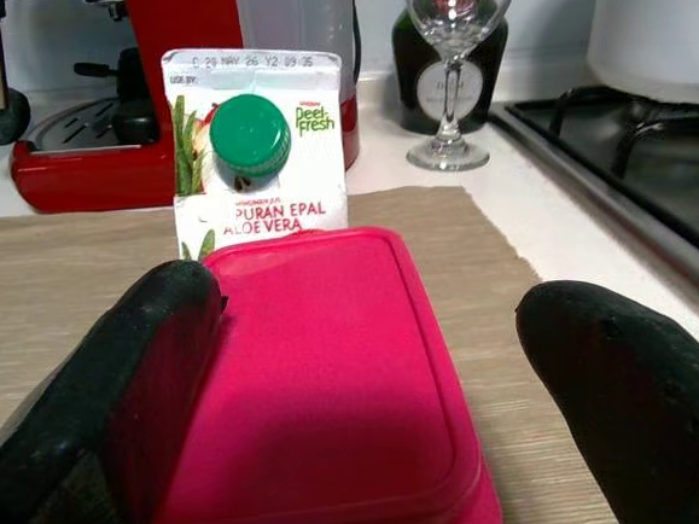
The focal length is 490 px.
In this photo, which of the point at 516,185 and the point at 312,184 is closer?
the point at 312,184

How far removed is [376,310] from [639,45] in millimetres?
329

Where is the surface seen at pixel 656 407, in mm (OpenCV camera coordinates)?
(41, 19, 66)

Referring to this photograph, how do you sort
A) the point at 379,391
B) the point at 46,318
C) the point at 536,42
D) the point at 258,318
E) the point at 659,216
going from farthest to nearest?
the point at 536,42 → the point at 659,216 → the point at 46,318 → the point at 258,318 → the point at 379,391

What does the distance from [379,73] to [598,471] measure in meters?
0.498

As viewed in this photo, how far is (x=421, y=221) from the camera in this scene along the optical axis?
302 millimetres

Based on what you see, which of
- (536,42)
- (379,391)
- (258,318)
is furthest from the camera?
(536,42)

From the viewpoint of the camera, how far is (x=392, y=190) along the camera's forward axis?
344mm

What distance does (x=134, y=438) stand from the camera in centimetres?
6.4

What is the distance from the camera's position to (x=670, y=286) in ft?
0.789

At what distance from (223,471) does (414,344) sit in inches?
2.02

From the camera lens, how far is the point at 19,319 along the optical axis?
23.2cm

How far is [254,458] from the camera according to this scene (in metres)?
0.093

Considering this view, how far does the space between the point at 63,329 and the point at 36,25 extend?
0.398 metres

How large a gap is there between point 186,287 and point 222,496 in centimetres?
3.7

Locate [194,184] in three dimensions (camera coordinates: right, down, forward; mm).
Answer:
(-60, -30, 185)

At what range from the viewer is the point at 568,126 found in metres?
0.415

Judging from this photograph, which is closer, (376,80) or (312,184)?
(312,184)

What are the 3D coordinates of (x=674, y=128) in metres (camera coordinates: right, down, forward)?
(0.236, -0.097, 0.358)

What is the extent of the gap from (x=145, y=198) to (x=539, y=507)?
29.6cm

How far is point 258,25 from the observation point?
0.297 metres

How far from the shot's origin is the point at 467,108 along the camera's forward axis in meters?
0.421

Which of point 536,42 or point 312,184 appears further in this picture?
point 536,42
